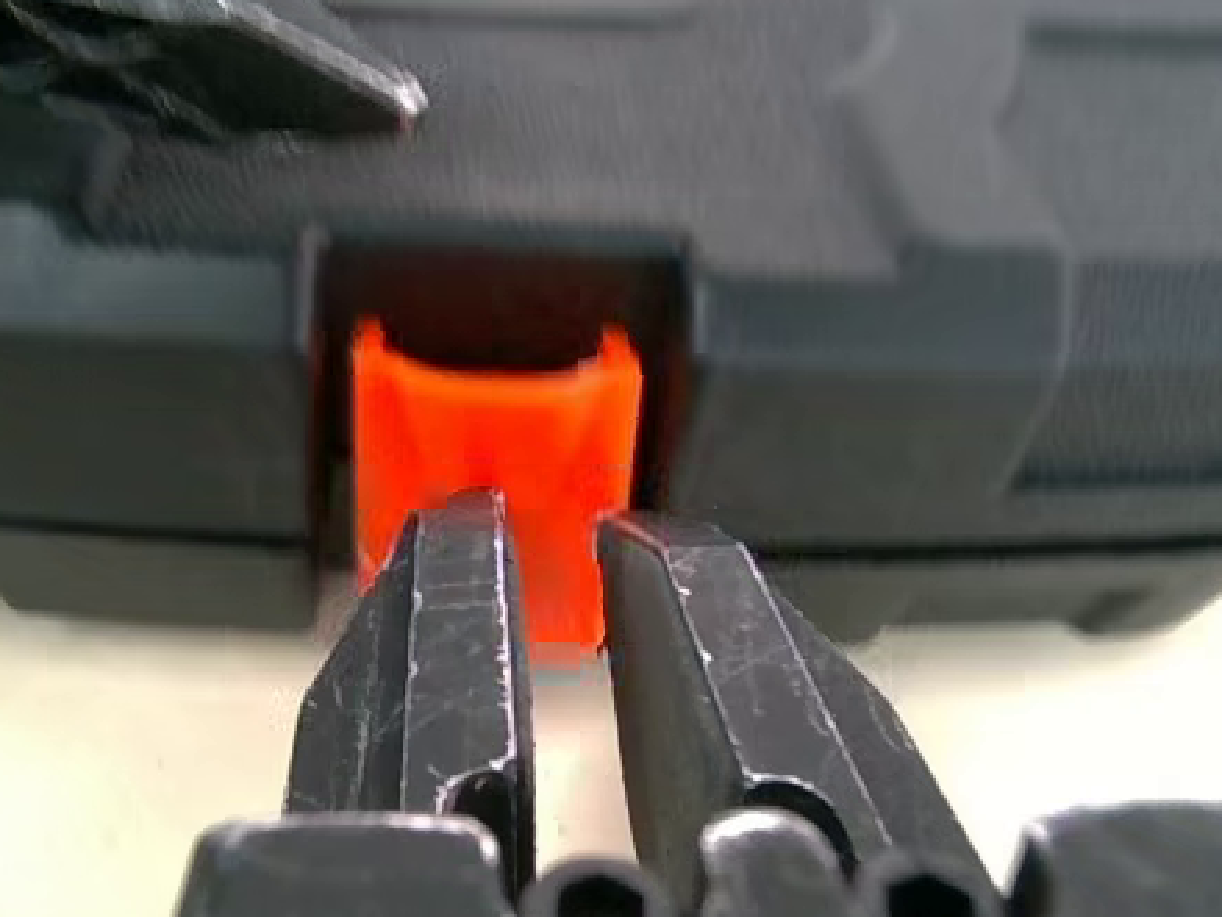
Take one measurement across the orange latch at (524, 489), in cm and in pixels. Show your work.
True size ≈ 2.8 cm
Endpoints: (356, 486), (628, 492)
Apparent size = √((628 − 356)² + (492 − 486)²) = 272 px
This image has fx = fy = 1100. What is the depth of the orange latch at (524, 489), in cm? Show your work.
Depth = focal length × true size ÷ apparent size = 1100 × 2.8 ÷ 272 = 11.3 cm
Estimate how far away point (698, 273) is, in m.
0.106
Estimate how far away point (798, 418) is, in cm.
11.2
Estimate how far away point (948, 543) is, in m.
0.129
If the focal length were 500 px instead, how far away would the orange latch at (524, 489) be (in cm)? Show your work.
Depth = focal length × true size ÷ apparent size = 500 × 2.8 ÷ 272 = 5.1 cm
